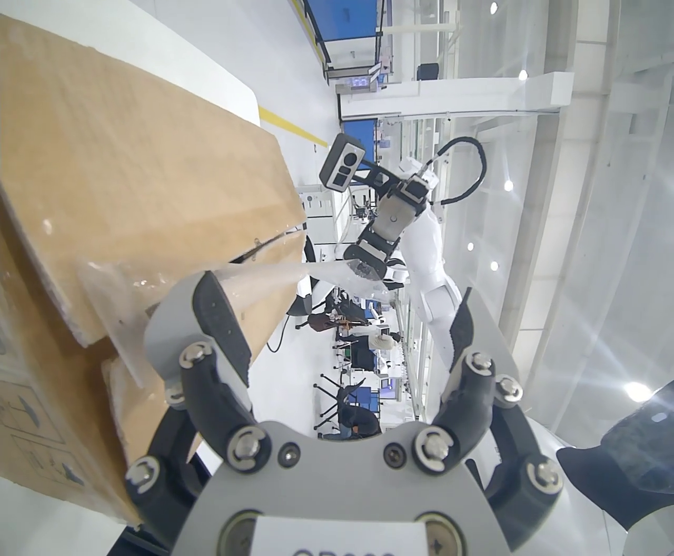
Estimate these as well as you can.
Along the viewing direction, how far away is the box @ column 132, row 174, in feet?
0.4 ft

What's the z-distance of the spot at column 435, row 6 from the camera, in feet?
14.3 ft

Say whether the spot at column 139, row 37 sits closer to the lens than the spot at column 482, row 39 does.
yes

I want to know how far the spot at column 255, row 435 is from the box @ column 132, row 174. Give it in feet.
0.4 ft

Depth to the spot at column 276, row 400, please. Give it in feet.
8.1 ft

Is the spot at column 180, row 265 or is the spot at column 304, row 371 the farther one from the camera?
the spot at column 304, row 371

